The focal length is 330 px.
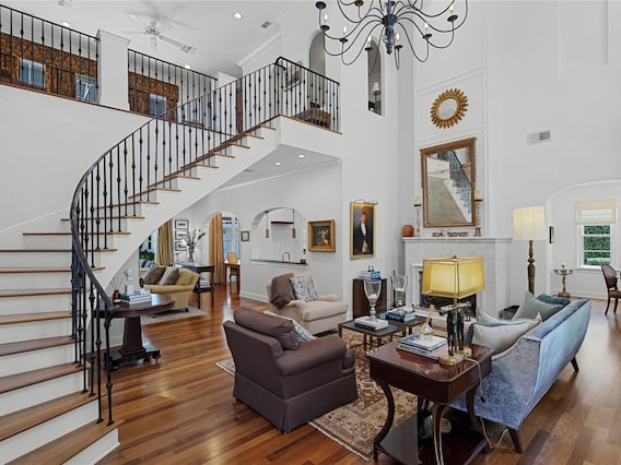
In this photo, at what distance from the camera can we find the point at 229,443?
8.20 feet

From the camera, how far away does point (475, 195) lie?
19.3 feet

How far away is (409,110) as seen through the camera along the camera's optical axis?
7029 millimetres

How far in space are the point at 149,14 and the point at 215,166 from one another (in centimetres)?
442

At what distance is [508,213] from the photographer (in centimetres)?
581

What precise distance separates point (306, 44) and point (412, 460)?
23.8 ft

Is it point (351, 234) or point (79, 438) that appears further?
point (351, 234)

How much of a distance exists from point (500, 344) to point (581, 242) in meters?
7.99

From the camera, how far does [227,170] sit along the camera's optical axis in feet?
15.7

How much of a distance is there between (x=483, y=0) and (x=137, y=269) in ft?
24.0

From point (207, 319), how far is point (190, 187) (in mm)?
2933

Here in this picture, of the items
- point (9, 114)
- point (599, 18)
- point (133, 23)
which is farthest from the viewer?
point (133, 23)

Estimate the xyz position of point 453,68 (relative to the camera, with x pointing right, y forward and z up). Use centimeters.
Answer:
(269, 622, 310)

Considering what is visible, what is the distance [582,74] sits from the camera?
16.7ft

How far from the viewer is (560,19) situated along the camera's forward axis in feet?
17.5

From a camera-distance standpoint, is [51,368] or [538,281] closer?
[51,368]

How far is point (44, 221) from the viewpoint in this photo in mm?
4219

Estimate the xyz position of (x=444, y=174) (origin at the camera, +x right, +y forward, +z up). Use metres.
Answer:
(2.58, 6.35, 1.12)

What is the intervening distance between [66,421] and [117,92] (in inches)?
194

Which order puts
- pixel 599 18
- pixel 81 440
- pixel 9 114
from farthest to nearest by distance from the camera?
1. pixel 599 18
2. pixel 9 114
3. pixel 81 440

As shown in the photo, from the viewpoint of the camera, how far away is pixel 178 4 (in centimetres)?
642

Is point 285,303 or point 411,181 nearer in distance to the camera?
point 285,303

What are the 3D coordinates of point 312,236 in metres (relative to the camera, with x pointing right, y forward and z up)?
(0.04, 6.70, -0.08)
